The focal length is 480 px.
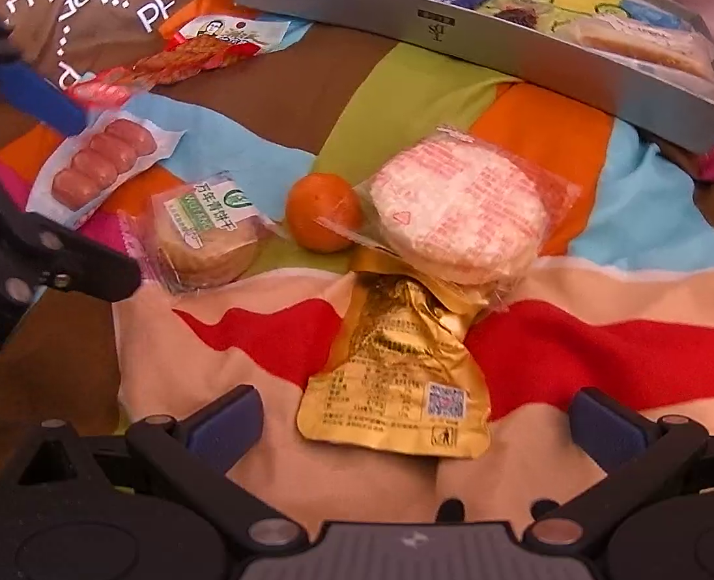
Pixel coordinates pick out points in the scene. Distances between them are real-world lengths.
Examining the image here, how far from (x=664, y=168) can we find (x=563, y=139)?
6.2 cm

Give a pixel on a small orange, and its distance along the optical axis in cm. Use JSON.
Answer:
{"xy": [322, 212], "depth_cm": 20.8}

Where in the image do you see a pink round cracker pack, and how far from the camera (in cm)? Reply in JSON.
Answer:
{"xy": [461, 207], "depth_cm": 19.0}

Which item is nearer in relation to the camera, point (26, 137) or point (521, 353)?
point (521, 353)

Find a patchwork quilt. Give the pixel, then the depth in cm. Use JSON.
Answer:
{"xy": [660, 214], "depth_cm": 20.7}

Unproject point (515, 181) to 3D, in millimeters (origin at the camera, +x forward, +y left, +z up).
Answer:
(200, -69, 48)

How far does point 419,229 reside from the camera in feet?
0.605

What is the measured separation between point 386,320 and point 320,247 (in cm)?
5.2

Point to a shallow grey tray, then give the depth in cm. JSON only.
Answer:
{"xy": [542, 48], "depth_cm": 22.7}

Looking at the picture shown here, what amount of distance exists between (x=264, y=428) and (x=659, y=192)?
0.709 ft

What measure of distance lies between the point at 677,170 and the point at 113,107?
0.318m

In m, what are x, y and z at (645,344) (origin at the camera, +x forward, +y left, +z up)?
(0.150, -0.103, -0.021)

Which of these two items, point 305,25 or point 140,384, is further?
point 305,25

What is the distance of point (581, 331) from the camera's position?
159 mm

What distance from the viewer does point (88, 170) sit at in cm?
21.9

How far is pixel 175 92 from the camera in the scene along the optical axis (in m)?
0.259

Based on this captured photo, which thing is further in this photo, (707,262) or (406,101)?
(406,101)

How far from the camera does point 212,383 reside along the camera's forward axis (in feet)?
0.510

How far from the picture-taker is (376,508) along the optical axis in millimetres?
136

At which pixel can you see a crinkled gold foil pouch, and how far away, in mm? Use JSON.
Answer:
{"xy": [396, 377], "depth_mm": 161}

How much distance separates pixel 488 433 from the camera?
144 mm

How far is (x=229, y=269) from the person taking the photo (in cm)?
20.6
